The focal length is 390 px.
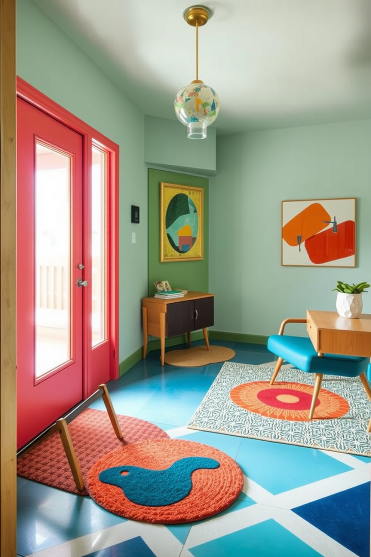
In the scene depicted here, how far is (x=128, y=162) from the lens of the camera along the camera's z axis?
146 inches

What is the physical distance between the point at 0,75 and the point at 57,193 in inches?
59.7

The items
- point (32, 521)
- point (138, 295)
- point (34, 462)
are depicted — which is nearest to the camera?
point (32, 521)

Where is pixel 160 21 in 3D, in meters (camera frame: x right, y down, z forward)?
(-0.16, -1.62, 2.43)

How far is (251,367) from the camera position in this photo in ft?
12.6

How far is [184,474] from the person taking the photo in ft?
6.51

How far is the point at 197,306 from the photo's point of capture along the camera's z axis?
421 centimetres

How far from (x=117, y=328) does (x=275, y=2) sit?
2651 millimetres

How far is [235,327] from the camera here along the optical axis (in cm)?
493

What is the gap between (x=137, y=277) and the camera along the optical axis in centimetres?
396

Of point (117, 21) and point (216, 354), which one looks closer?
point (117, 21)

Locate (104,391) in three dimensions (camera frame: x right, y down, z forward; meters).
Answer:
(-0.48, 0.67, 2.28)

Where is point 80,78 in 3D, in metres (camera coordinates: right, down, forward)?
(-0.75, -1.43, 2.76)

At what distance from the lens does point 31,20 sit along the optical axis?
2.20 metres

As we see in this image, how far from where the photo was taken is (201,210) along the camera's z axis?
478 centimetres

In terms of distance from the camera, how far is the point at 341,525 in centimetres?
164

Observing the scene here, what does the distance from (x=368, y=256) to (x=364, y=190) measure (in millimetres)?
737

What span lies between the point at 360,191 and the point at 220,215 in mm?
1636

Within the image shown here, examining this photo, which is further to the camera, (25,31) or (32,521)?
(25,31)

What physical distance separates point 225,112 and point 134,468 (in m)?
3.49

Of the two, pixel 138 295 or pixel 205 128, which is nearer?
pixel 205 128

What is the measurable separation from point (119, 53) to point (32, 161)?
1179mm

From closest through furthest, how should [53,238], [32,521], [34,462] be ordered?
[32,521], [34,462], [53,238]
